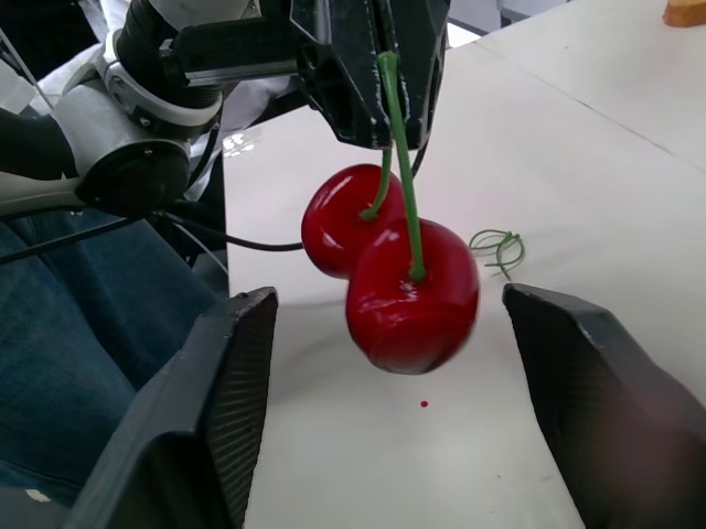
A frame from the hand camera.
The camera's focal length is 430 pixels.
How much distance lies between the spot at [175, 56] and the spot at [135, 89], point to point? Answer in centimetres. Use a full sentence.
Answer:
Measured in 3D, the distance from the spot at [175, 56] to the spot at [135, 89] is 12.1cm.
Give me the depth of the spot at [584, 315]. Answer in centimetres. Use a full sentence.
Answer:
The distance from the camera to the spot at [584, 315] is 7.4cm.
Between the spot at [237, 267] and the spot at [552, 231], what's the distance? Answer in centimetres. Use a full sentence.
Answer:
The actual distance between the spot at [237, 267] and the spot at [552, 231] is close to 27.1cm.
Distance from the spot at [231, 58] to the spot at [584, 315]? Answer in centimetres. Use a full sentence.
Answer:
The estimated distance from the spot at [231, 58] to the spot at [584, 315] is 12.2cm.
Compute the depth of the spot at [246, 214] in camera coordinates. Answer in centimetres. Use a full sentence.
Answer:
Along the camera's viewing axis, the spot at [246, 214] is 46.7cm out.
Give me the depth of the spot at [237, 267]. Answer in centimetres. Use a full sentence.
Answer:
Looking through the camera, the spot at [237, 267] is about 40.8cm away.
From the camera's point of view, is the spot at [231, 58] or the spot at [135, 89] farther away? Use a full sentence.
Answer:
Of the spot at [135, 89] and the spot at [231, 58], the one sitting further away is the spot at [135, 89].
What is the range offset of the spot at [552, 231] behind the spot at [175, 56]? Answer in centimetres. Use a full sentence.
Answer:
The additional distance from the camera to the spot at [552, 231], beyond the spot at [175, 56], is 19.6cm.
